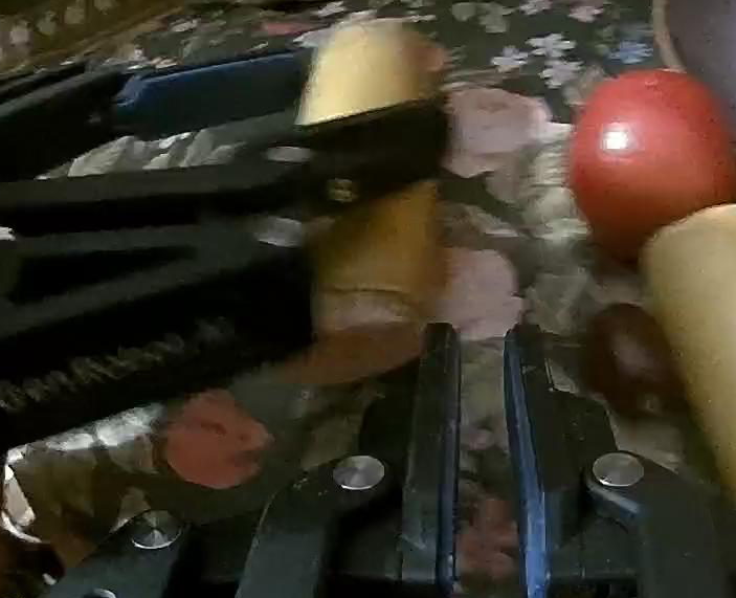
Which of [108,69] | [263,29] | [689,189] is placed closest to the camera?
[689,189]

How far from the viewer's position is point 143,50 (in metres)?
0.26

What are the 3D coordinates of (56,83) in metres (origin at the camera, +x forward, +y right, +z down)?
(0.145, -0.082, -0.051)

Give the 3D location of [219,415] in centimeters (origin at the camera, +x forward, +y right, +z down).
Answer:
(15.4, -3.6, 2.9)

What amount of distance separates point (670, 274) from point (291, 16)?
0.663 feet

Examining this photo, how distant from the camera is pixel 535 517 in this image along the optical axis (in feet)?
0.25

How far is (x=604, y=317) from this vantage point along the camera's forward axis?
137 millimetres

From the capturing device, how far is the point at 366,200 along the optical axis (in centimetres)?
12.3

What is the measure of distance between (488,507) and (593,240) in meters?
0.08

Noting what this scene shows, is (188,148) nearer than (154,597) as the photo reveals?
No

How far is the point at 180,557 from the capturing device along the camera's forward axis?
0.07 metres

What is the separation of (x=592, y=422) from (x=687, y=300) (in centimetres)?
4.6

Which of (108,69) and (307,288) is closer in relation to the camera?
(307,288)

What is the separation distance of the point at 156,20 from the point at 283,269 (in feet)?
0.87

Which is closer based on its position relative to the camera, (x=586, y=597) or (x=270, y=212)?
(x=586, y=597)

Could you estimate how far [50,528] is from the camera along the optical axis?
0.15m

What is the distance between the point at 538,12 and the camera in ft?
0.78

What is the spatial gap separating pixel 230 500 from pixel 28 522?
0.222 ft

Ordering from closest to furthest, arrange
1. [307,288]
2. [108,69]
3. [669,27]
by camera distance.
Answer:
[307,288] → [108,69] → [669,27]

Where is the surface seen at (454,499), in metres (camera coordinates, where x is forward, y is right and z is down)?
(0.081, 0.010, 0.026)

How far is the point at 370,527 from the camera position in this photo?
0.08m

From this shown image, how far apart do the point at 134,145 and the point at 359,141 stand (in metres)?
0.14

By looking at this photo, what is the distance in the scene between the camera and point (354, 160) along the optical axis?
11.8cm
